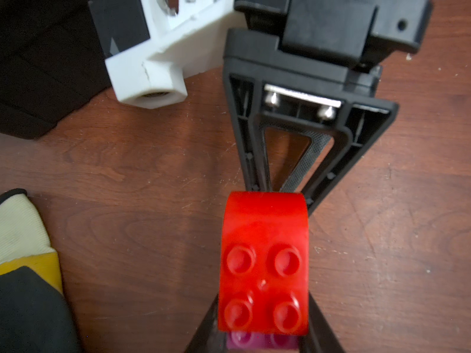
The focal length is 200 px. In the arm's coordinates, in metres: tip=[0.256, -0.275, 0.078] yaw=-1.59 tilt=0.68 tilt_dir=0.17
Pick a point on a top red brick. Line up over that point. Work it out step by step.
Top red brick: at (263, 244)
Going straight down, the gripper lands at: (265, 293)
Error right in the image ≈ 0.004 m
Error up in the image ≈ 0.024 m
Image right, in the arm's axes = (cos(yaw), sin(yaw)) = (cos(-1.59), sin(-1.59)) = (-0.019, -1.000)
Image up, in the arm's axes = (-sin(yaw), cos(yaw)) = (1.000, -0.019)
Move = error right × image right + error up × image up = 0.004 × (-0.019, -1.000) + 0.024 × (1.000, -0.019) = (0.024, -0.004) m
New position = tip + move = (0.256, -0.275) + (0.024, -0.004) = (0.280, -0.279) m
Distance to move = √(0.024² + (-0.004)²) = 0.024 m
Lined up before the move (within 0.02 m)? 0.024 ≥ 0.02, so no
